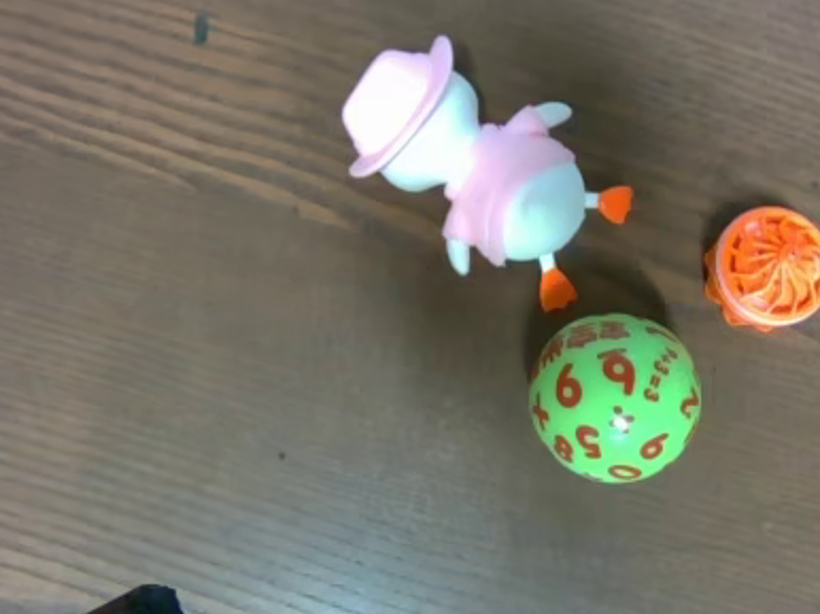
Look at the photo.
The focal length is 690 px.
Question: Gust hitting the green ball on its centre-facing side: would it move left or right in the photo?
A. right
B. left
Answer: A

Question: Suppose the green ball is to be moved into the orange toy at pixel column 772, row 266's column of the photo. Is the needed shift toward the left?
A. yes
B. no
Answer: B

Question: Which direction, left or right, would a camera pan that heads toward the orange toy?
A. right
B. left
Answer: A

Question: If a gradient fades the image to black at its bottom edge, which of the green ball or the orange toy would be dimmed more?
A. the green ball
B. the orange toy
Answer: A

